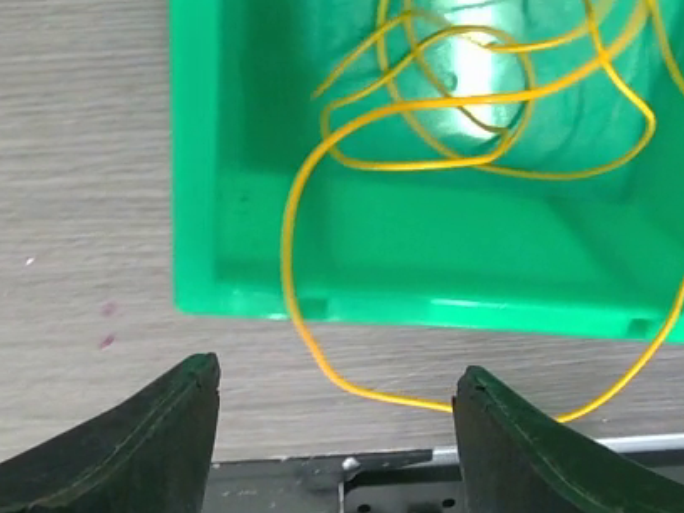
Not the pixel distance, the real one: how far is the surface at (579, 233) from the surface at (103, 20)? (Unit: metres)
0.163
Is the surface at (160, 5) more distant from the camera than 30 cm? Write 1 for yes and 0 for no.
0
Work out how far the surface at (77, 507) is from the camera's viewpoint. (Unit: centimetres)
7.1
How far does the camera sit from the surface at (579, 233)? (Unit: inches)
8.3
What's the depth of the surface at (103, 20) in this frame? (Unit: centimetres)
20.6
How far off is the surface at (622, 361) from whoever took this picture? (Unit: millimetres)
279
